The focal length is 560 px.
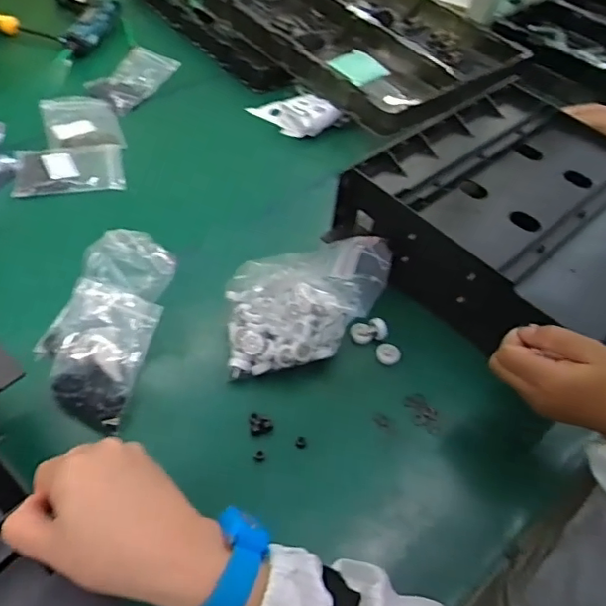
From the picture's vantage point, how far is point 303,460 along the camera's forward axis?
1.686 ft

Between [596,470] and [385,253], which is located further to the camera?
[385,253]

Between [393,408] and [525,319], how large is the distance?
0.483ft

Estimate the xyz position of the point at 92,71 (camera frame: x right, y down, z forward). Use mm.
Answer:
(-354, -389, 941)

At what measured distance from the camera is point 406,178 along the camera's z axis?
629 millimetres

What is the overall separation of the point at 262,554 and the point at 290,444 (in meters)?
0.19

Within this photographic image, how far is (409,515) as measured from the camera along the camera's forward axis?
18.61 inches

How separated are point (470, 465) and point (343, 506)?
12.4 centimetres

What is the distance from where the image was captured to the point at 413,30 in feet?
3.25

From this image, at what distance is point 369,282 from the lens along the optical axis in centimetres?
59.0

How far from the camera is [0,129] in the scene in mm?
761

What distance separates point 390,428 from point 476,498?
0.310 feet

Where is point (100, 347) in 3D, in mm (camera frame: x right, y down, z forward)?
(-189, 41, 521)

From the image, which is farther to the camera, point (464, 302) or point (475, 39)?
point (475, 39)

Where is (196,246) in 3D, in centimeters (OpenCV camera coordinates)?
(-13.5, -7.2, 71.0)

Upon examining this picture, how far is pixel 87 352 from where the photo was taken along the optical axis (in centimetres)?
52.8

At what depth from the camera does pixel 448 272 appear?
0.57 metres

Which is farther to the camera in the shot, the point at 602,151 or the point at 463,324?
the point at 602,151

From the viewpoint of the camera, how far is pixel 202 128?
856 millimetres

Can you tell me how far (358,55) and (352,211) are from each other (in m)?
0.44

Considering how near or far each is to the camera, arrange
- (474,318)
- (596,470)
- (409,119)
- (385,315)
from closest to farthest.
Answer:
(596,470)
(474,318)
(385,315)
(409,119)

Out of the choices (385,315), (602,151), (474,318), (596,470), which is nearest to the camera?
(596,470)

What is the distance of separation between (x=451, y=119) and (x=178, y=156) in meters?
0.39
